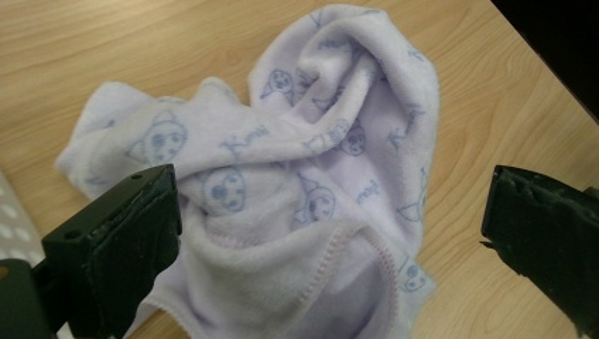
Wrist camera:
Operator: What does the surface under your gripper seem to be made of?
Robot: It seems to be light-colored wood or a wood-look laminate.
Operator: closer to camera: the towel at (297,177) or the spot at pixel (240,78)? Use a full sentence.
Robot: The towel at (297,177) and the spot at pixel (240,78) differ in depth, and the closer of them is the towel at (297,177).
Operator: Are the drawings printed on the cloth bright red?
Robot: No, they're blue.
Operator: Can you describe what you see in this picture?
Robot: A pale, crumpled cloth printed with small animal faces and lettering lies on a surface with a light wood-grain look, between your two dark gripper fingers.
